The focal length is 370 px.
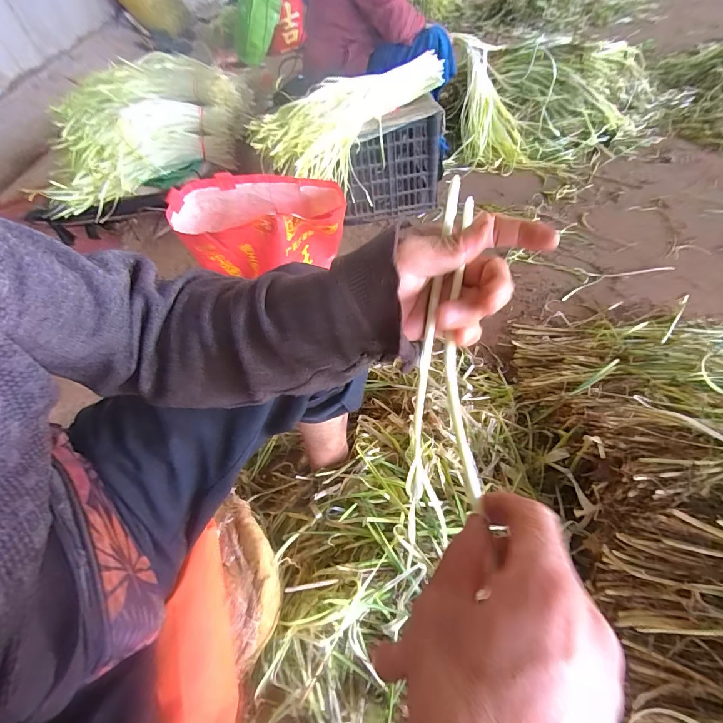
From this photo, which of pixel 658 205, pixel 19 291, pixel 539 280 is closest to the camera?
pixel 19 291

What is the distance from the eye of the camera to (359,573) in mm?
494

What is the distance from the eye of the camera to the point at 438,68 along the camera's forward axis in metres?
1.097

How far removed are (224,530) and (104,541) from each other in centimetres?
20.3

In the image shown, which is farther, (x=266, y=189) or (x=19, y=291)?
(x=266, y=189)

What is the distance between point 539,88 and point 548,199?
0.512 metres

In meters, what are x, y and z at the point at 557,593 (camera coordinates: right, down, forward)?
(0.070, 0.082, 0.127)

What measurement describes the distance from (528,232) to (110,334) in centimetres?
30.4

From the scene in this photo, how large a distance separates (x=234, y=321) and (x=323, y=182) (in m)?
0.569

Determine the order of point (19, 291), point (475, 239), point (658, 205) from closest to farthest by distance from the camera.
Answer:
point (475, 239)
point (19, 291)
point (658, 205)

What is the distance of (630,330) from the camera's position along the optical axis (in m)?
0.838

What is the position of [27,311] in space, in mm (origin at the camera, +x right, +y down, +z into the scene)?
(-214, -31, 247)

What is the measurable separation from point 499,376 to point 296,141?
778 mm

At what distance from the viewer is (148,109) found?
3.955 ft

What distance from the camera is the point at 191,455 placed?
401mm

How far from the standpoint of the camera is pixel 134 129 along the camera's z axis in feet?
3.955

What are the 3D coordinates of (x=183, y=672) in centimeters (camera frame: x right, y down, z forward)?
(-18.8, 33.0, 38.9)

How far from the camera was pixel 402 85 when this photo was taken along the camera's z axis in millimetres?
1116

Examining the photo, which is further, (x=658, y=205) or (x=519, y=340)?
(x=658, y=205)

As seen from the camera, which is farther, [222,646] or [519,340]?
[519,340]

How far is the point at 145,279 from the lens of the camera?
0.316m

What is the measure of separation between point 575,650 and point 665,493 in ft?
1.460

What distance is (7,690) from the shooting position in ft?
0.799
